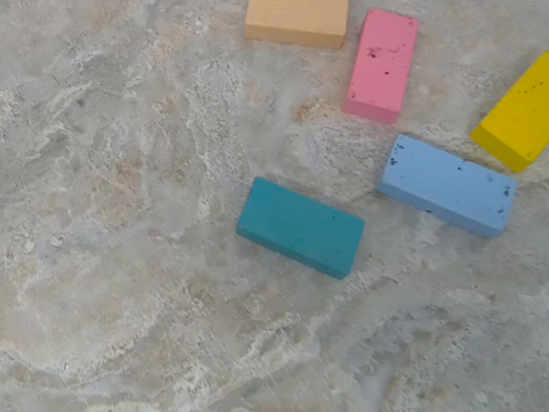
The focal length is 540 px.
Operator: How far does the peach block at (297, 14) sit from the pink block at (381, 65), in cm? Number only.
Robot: 5.7
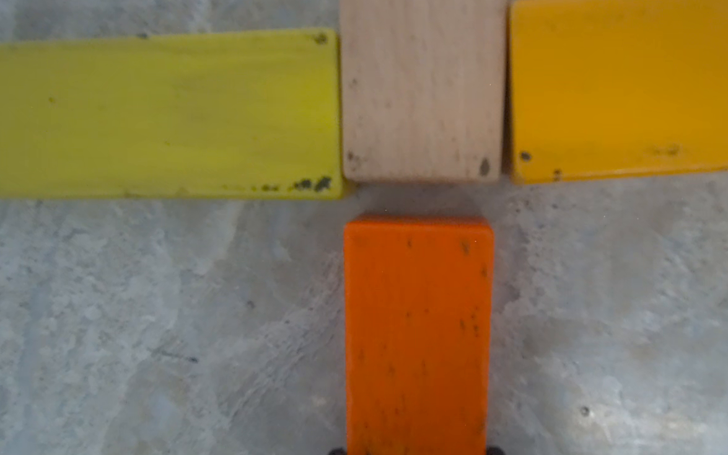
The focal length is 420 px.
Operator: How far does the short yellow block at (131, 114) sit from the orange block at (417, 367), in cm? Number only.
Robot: 7.2
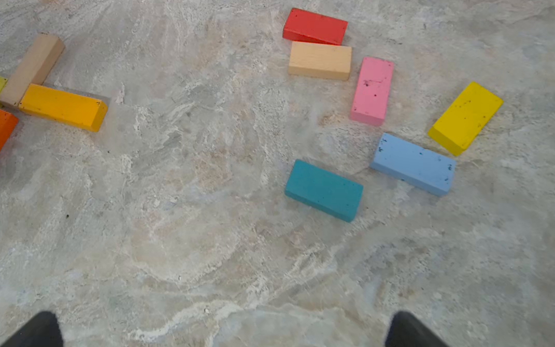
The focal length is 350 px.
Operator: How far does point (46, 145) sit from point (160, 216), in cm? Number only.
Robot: 14.5
